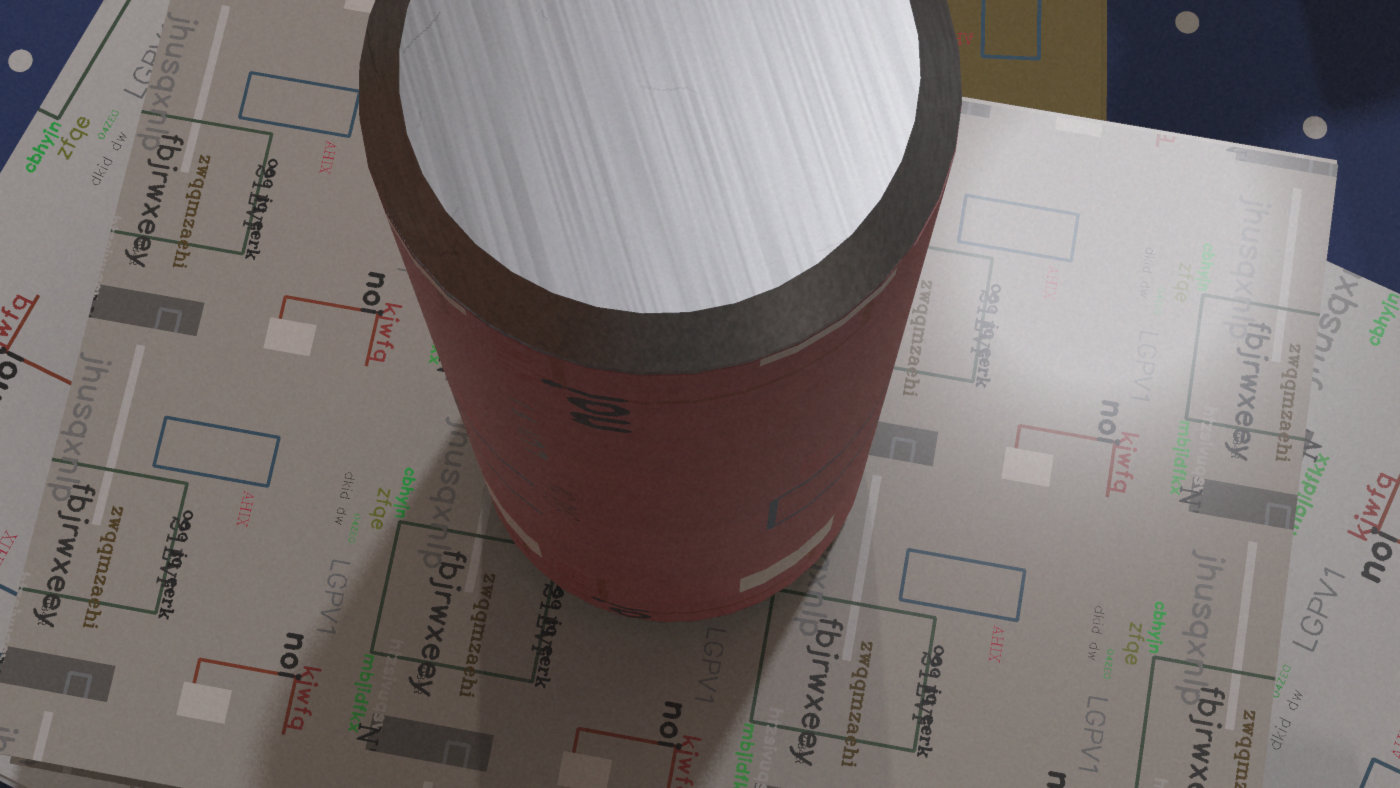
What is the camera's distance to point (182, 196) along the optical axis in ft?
1.150

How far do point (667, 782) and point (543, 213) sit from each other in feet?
0.454

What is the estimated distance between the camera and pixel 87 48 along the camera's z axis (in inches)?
16.16

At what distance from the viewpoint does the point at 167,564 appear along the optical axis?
337 mm

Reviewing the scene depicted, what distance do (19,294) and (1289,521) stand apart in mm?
204

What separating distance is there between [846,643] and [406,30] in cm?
14.5

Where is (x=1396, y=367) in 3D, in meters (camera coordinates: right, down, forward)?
(0.112, -0.004, 0.396)

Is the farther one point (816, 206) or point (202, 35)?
point (202, 35)

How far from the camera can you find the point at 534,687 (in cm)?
33.2

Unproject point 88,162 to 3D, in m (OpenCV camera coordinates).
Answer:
(-0.101, -0.038, 0.405)

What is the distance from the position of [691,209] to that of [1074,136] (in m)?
0.156

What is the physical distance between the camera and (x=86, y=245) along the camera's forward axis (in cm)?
40.2

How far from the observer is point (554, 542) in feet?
0.978

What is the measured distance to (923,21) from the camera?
21.4cm

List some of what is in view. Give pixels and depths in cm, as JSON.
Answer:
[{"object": "can", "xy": [664, 265], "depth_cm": 20.7}]

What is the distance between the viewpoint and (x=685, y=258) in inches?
8.16

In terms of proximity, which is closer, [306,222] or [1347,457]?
[306,222]
